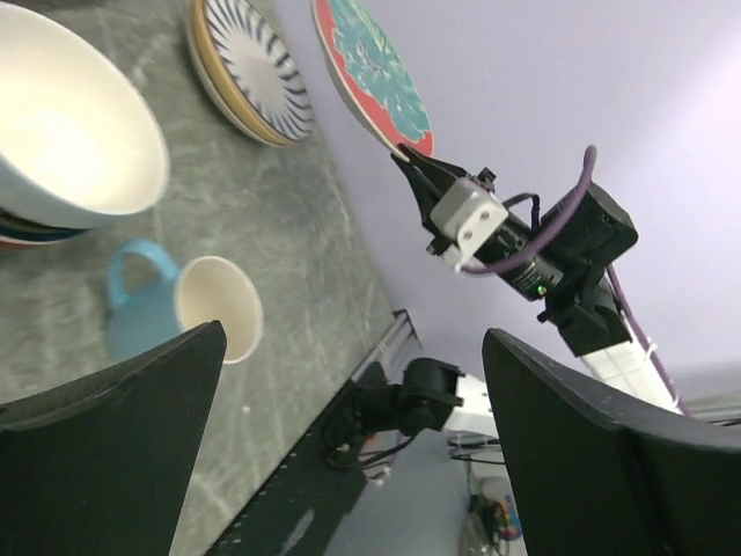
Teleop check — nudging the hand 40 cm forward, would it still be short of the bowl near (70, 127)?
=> No
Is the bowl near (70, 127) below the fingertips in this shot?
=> No
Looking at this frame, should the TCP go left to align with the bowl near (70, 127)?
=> Yes
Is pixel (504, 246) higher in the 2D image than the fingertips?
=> Yes
